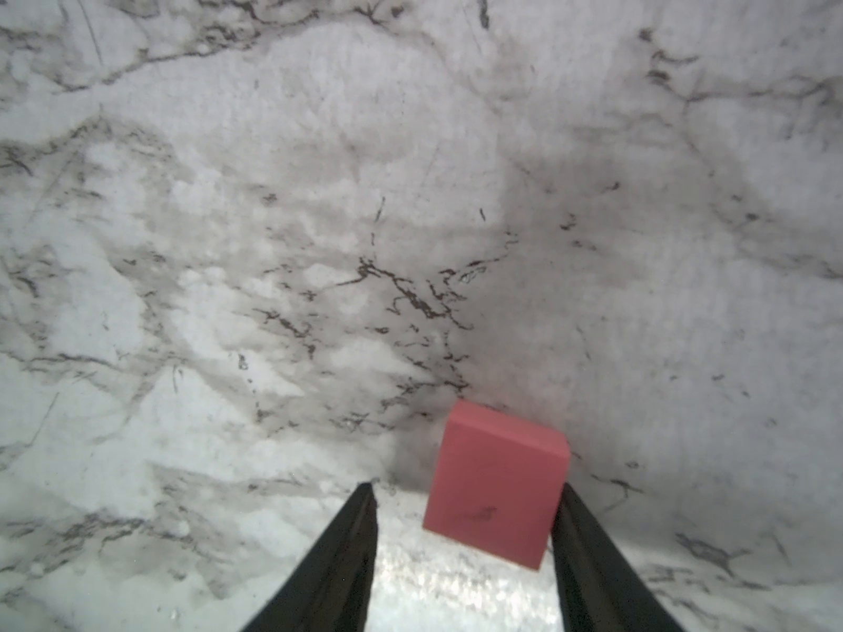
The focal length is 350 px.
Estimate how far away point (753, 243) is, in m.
0.09
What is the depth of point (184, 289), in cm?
11.3
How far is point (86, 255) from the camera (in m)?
0.12
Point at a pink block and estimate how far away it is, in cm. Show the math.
Location: (502, 457)
Opposite edges: (436, 464), (558, 503)
Size in pixels = √((558 - 436)² + (503 - 464)²) = 128 px
True size ≈ 3.0 cm
Depth = focal length · true size / size in pixels = 350 · 3.0 / 128 = 8.2 cm
